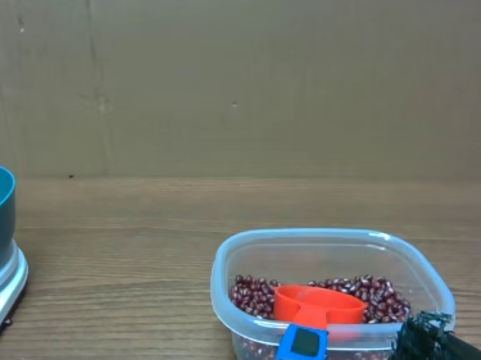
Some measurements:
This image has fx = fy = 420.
### By how much, and which way, is the scoop at 320,309 off to the side of the gripper? No need to be exact. Tell me briefly.
My estimate is 0.08 m to the right.

### What's the depth to the scoop at 320,309? No need to be exact. Tell me briefly.
Roughly 0.27 m from the viewpoint.

